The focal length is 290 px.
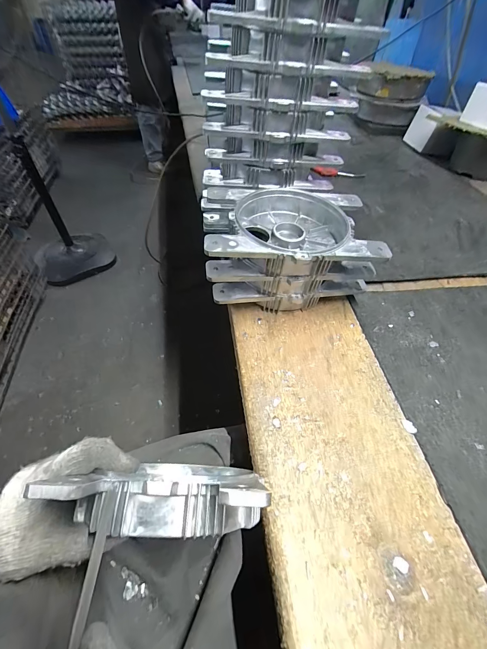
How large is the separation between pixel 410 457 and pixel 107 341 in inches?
52.05

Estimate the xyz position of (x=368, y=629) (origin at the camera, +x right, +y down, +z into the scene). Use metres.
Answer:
(0.116, 0.285, 0.269)

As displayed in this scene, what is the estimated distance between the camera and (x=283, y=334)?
19.33 inches

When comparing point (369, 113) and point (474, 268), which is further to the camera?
point (369, 113)

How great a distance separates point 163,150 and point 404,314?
2.602 meters

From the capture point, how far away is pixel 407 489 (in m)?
0.346

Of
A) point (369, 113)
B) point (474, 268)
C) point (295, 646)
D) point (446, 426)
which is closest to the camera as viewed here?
point (295, 646)

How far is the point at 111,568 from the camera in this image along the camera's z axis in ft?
1.101

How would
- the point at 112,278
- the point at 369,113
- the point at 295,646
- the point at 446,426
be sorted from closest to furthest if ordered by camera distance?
the point at 295,646 < the point at 446,426 < the point at 369,113 < the point at 112,278

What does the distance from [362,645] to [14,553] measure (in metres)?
0.316

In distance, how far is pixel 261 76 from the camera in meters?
0.462

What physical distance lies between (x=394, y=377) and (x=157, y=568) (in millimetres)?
404

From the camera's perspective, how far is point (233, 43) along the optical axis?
0.484m

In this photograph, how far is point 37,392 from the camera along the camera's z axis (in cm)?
115.2

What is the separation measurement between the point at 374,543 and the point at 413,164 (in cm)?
117.6

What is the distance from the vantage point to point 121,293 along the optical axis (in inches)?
61.06

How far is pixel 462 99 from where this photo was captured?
1.084m

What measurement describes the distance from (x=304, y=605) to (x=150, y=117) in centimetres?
291.0

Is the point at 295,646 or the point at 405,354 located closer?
the point at 295,646

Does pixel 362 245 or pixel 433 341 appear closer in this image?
pixel 362 245

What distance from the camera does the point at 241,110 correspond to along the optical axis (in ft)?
1.667

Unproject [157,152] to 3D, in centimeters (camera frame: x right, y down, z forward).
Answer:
(-73.3, -146.0, 244.5)

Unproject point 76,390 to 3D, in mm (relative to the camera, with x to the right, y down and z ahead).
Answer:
(-679, 267, 1172)
